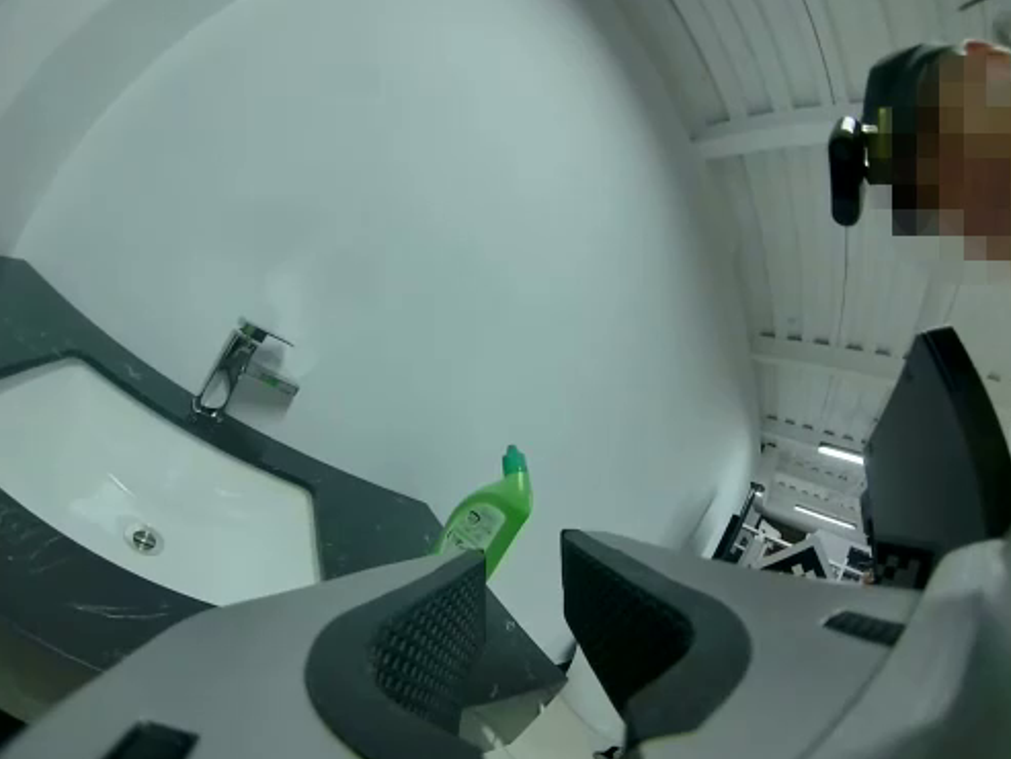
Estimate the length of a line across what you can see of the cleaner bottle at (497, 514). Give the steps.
Real span: about 7.3 cm
Endpoints: (469, 496), (519, 528)
Span in the image = sqrt((519 - 469)^2 + (528 - 496)^2) = 59 px
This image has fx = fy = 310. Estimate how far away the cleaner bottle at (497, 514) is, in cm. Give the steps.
Distance from the camera = focal length * real span / span in the image = 310 * 7.3 / 59 = 38.4 cm
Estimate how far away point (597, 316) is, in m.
0.96
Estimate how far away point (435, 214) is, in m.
0.59
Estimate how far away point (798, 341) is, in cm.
198.2
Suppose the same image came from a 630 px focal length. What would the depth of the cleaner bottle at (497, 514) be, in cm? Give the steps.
Distance from the camera = focal length * real span / span in the image = 630 * 7.3 / 59 = 77.9 cm
